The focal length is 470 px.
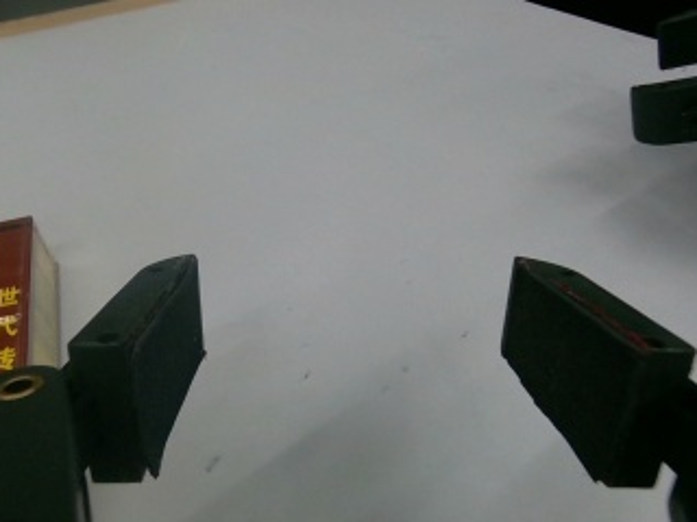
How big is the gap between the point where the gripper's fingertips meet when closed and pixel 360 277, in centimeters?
5.7

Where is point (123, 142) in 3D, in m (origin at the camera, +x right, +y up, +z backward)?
(-0.109, 0.057, -0.219)

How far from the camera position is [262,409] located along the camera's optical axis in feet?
0.433

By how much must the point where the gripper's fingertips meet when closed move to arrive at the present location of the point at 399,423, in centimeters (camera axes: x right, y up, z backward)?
(1.4, -3.8, -2.0)

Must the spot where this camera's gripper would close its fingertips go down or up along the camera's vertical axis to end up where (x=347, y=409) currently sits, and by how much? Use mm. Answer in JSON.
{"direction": "down", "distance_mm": 35}

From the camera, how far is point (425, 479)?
0.123 meters

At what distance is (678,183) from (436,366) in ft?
0.527

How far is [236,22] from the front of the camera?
33.0 cm

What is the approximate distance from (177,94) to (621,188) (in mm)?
227

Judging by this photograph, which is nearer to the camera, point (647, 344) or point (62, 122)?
point (647, 344)

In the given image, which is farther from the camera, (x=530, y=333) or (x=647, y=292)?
(x=647, y=292)

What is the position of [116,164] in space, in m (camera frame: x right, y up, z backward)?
(-0.105, 0.044, -0.206)

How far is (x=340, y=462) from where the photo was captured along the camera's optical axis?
0.407 feet

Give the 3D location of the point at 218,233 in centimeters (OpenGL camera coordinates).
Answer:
(-5.0, 1.1, -18.0)

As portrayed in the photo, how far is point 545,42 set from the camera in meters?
0.337

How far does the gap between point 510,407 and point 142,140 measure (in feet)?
0.639

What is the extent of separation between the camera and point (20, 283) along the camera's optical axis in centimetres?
12.5

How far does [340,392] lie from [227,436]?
0.034 metres

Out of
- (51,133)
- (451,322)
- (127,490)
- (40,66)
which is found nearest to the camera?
(127,490)

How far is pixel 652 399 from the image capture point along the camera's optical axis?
70 mm

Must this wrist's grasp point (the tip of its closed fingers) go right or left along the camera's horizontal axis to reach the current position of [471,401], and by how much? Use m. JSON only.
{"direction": "right", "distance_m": 0.036}

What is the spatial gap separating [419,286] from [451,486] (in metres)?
0.068

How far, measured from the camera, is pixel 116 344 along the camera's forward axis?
0.210 feet

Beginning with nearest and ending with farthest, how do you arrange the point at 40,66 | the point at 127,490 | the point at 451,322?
the point at 127,490
the point at 451,322
the point at 40,66

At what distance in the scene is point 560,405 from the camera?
8.5 cm

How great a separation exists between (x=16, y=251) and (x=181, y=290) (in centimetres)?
8.5
